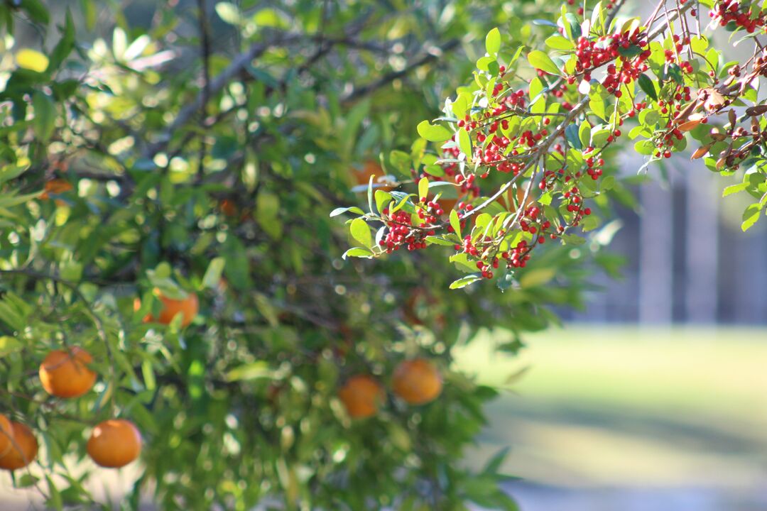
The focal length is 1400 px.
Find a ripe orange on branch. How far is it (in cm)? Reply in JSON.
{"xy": [172, 309], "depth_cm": 171.1}
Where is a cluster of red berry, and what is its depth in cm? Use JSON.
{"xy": [404, 232], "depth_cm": 119.6}
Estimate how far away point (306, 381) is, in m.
1.918
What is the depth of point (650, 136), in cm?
119.3
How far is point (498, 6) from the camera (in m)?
1.861
